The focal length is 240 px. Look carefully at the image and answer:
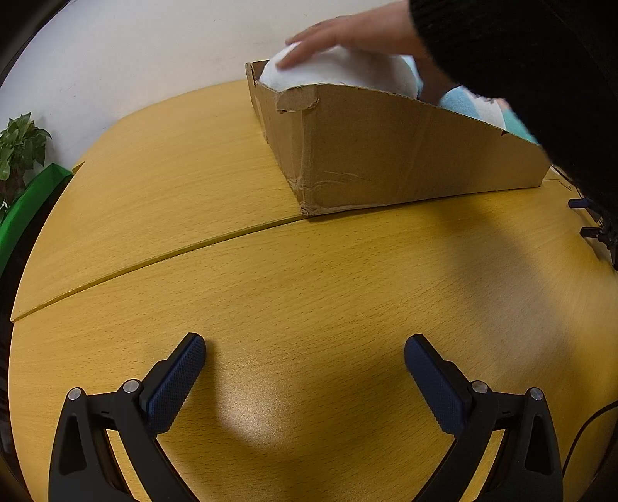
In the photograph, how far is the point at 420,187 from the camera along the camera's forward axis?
0.602 feet

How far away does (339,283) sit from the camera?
5.82 inches

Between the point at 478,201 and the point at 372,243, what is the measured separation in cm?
16.0

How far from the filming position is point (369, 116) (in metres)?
0.116

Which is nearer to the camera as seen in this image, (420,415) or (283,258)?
(420,415)

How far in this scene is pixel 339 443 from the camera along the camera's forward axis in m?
0.094

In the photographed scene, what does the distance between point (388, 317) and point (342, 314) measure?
28 millimetres

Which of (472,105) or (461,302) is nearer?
(461,302)

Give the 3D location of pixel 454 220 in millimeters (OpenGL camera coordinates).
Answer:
(135, 42, -186)

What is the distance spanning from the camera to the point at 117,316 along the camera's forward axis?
0.421ft

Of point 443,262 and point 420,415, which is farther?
point 443,262

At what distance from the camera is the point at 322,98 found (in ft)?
0.331

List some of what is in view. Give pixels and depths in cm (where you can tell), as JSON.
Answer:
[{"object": "brown cardboard box", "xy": [386, 154], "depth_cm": 14.5}, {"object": "potted plant", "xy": [19, 146]}, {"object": "yellow wooden table", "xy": [270, 290], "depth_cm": 14.5}]

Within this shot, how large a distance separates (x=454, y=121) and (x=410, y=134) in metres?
0.043

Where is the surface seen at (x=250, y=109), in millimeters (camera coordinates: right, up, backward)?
(-98, 274, -344)

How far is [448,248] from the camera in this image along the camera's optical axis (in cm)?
16.7

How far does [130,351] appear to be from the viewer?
11.5cm

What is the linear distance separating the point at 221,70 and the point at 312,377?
915mm
